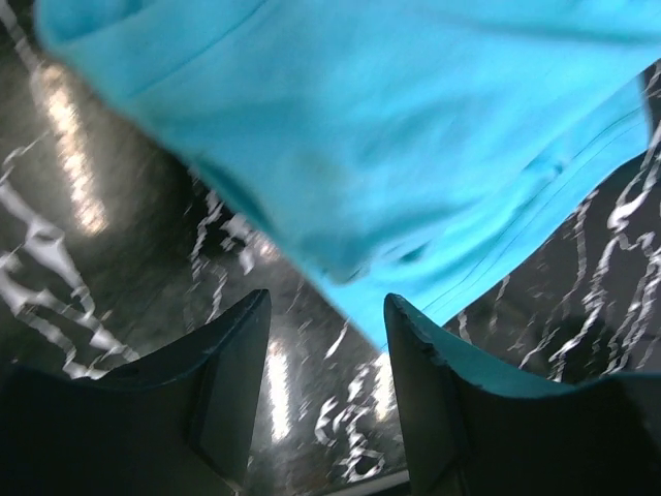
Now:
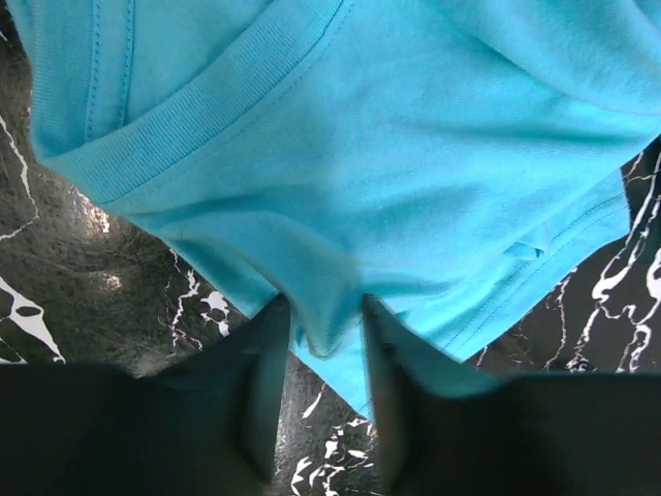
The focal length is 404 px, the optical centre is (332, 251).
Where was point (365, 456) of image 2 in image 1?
[388, 399]
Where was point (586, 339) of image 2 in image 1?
[602, 271]
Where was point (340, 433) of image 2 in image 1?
[363, 374]
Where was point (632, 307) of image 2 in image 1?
[649, 236]
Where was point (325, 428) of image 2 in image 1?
[349, 368]
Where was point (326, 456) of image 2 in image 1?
[350, 399]
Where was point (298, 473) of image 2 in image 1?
[323, 418]
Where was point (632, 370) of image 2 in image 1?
[645, 306]
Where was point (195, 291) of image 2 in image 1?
[214, 218]
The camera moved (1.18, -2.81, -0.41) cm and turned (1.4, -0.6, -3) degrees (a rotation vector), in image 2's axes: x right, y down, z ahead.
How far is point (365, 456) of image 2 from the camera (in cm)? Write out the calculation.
In image 1: (388, 399)
Lens distortion: small
Without the rotation = (388, 399) rotated by (-1.4, 0.6, 3) degrees = (385, 413)
Disparity in y = 413 - 456 = -43 px
Pixels from centre = 413 - 251 = 162 px
Depth = (focal length × move down - pixels from centre × move ahead) / disparity = (404 × (-2.81) - 162 × (-0.41)) / (-43) = (-1135.24 - (-66.42)) / (-43) = -1068.82 / (-43) = 24.9 cm
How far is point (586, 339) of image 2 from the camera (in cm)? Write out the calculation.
In image 1: (602, 271)
Lens distortion: small
Without the rotation = (602, 271) rotated by (-1.4, 0.6, 3) degrees = (607, 295)
Disparity in y = 295 - 339 = -44 px
Pixels from centre = 295 - 251 = 44 px
Depth = (focal length × move down - pixels from centre × move ahead) / disparity = (404 × (-2.81) - 44 × (-0.41)) / (-44) = (-1135.24 - (-18.04)) / (-44) = -1117.2 / (-44) = 25.4 cm
